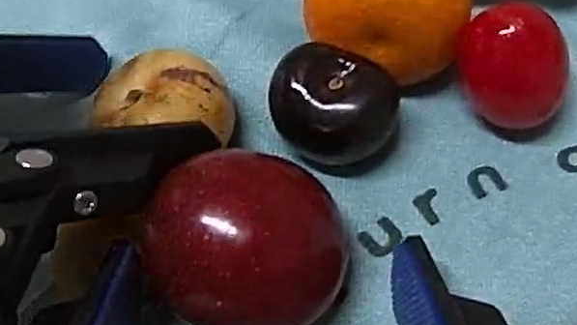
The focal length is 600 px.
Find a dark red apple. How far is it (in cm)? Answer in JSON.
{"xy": [245, 242], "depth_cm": 10.7}
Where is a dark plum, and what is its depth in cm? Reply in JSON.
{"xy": [332, 100], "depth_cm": 13.6}
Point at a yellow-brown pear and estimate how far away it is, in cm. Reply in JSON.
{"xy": [162, 94], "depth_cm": 14.3}
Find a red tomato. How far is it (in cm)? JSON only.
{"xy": [512, 63], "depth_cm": 13.4}
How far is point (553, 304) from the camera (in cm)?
11.4
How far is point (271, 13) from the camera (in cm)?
19.3
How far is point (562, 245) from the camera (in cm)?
12.2
